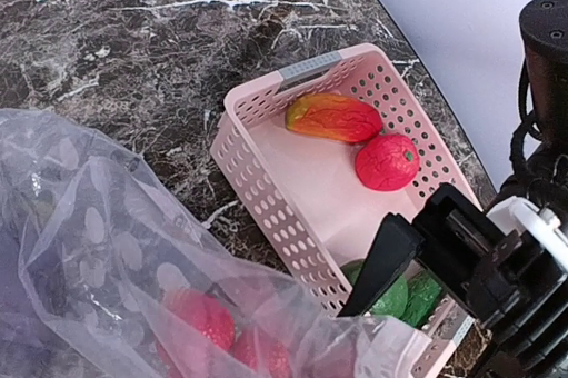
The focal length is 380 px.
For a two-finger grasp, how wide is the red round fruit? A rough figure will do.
About 7 cm.

